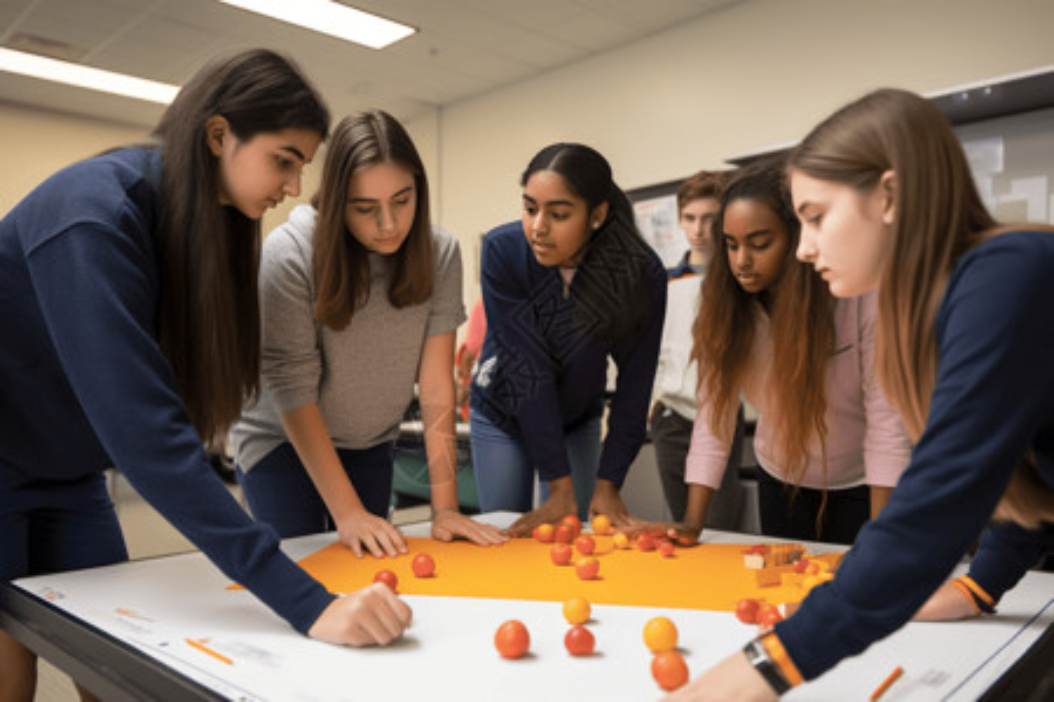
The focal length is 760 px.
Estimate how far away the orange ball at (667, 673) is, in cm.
79.7
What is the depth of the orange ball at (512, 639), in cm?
88.8
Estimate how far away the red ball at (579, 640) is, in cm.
89.8
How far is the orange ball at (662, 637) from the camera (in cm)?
90.1
